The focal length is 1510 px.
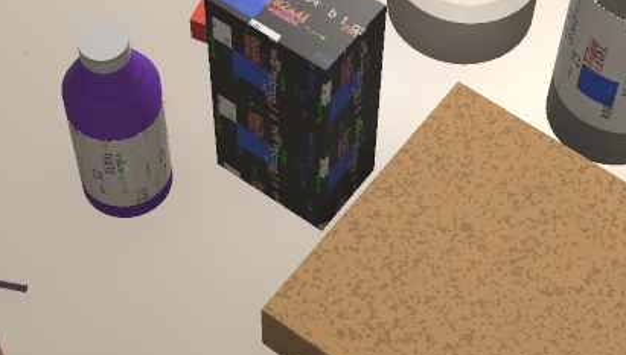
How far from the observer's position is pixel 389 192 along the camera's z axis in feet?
3.141

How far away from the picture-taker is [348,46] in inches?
33.55

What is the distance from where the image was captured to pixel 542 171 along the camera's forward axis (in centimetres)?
96.7

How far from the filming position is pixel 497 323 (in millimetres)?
910

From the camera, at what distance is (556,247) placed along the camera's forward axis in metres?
0.937

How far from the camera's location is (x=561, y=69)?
3.248 ft

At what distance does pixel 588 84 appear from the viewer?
3.162 ft
